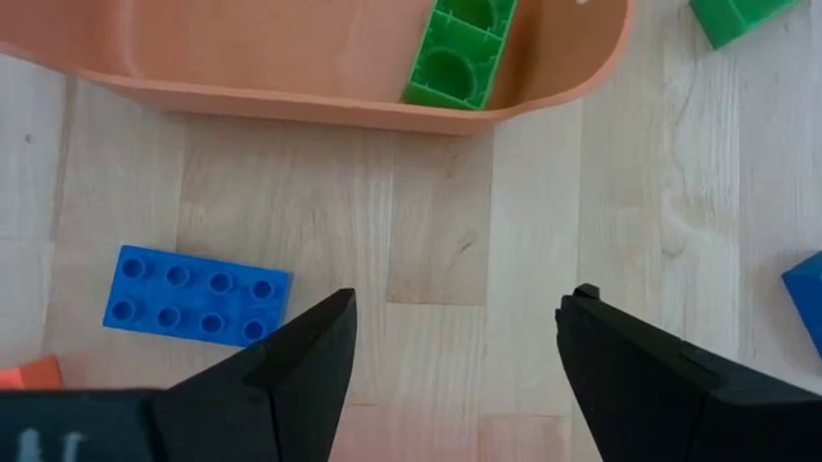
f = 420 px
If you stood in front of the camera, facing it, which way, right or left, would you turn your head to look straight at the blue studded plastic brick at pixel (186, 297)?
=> Right
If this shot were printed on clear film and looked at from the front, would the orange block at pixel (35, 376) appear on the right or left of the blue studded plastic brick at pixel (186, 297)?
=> Left
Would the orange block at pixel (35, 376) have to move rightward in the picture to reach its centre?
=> Yes
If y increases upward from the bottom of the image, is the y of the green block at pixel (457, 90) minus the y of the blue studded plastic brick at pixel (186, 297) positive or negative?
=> Positive
